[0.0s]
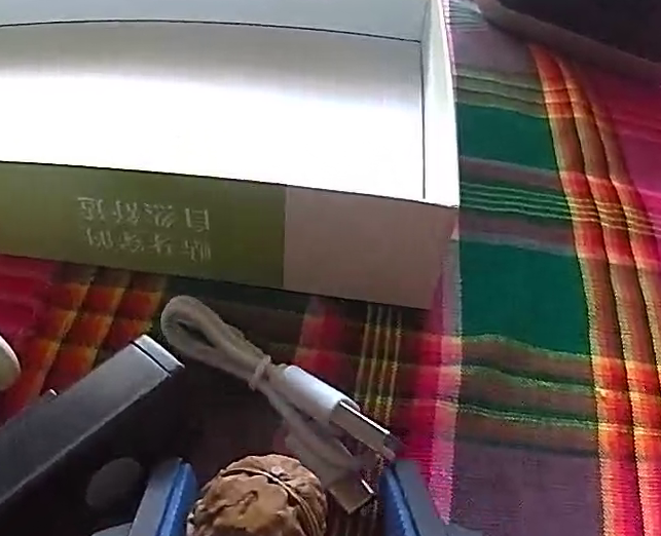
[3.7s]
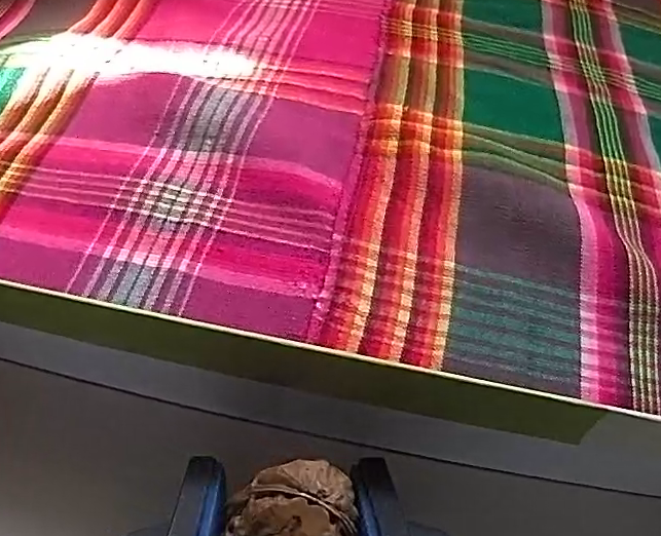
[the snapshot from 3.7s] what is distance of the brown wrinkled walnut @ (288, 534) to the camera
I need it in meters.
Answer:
Close to 0.093m.
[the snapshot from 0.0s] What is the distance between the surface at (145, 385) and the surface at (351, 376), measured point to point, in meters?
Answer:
Best guess: 0.051m.
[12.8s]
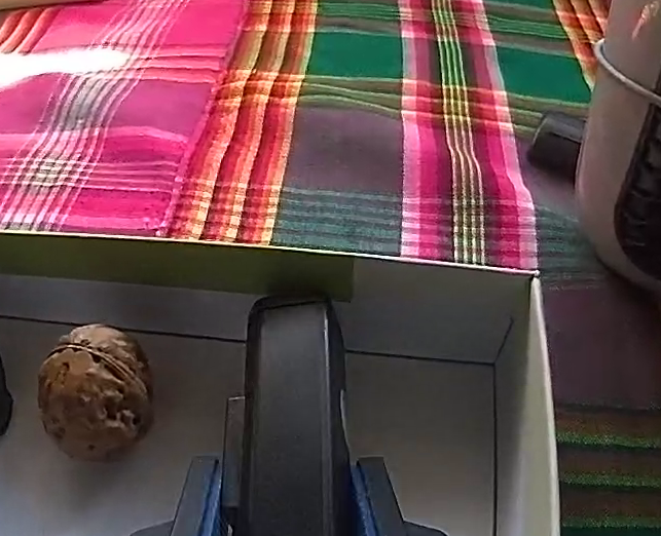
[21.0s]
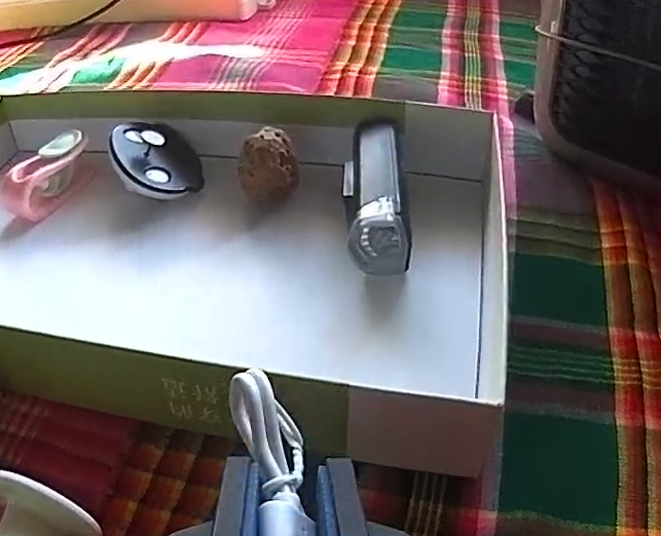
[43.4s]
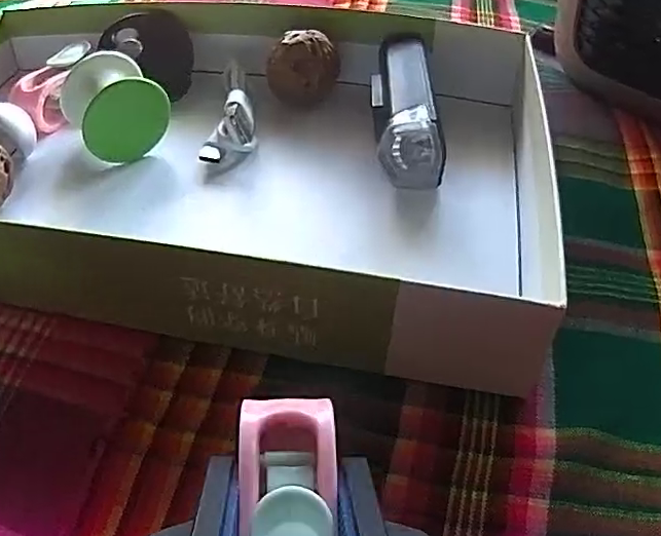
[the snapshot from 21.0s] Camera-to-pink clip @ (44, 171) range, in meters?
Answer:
Looks like 0.246m.
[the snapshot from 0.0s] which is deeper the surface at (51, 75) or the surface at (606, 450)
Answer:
The surface at (51, 75), it's more distant.
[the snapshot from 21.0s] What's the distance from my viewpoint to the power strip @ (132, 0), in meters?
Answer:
I'd say 0.436m.
